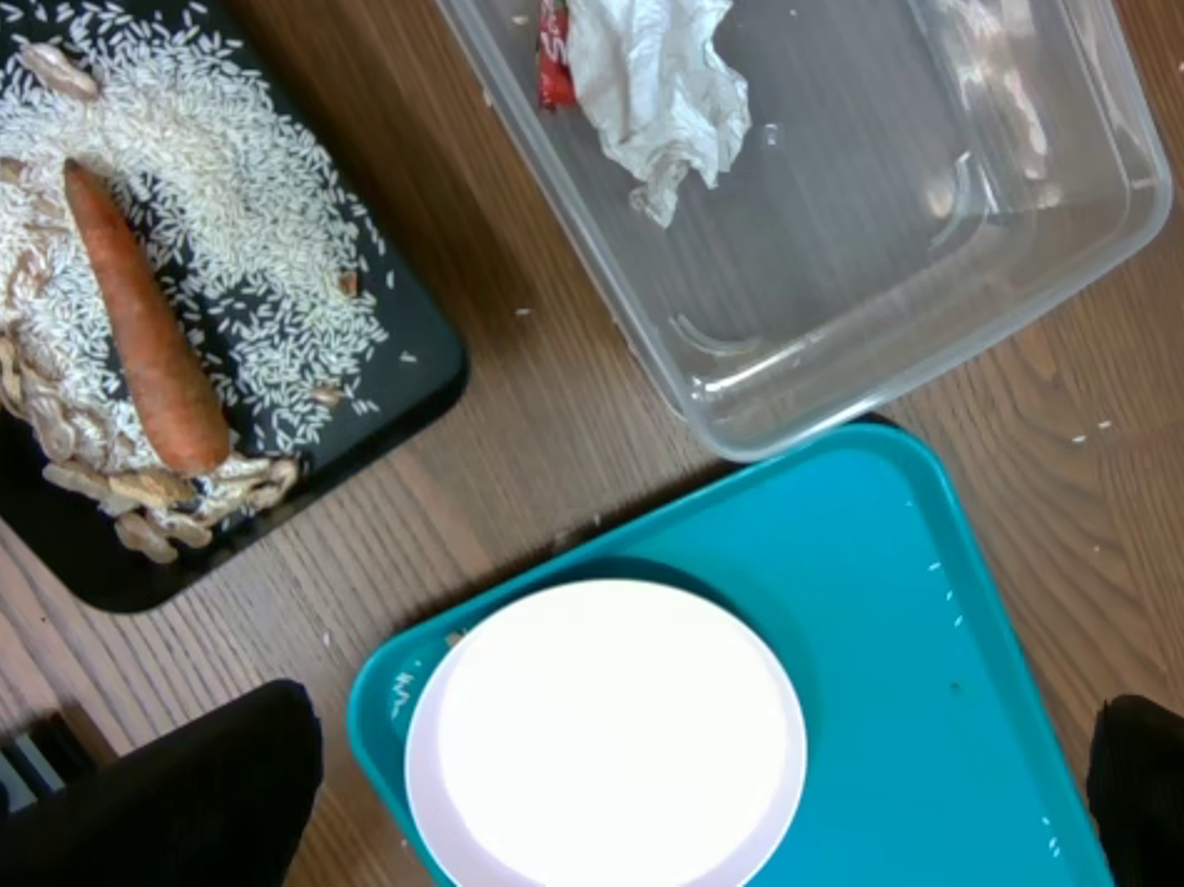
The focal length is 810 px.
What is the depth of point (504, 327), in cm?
35.3
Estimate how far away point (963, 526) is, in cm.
38.8
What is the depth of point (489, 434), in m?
0.360
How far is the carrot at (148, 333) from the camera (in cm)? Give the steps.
Physical span ≈ 12.7 cm
Opposite edges: (81, 166), (204, 471)
Apparent span = √((204 − 81)² + (471 − 166)²) = 329 px
Distance = focal length × physical span ÷ apparent span = 810 × 12.7 ÷ 329 = 31.3 cm
